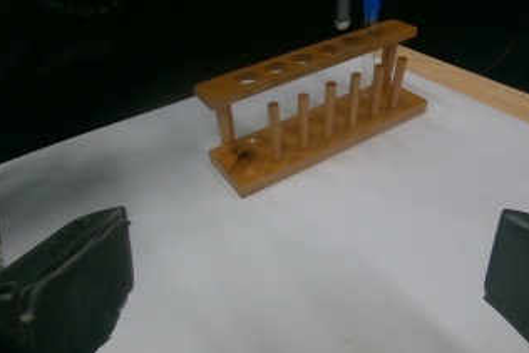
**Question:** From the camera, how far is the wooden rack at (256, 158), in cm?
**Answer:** 34.8 centimeters

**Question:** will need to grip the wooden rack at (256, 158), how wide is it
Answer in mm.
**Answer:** 103 millimeters

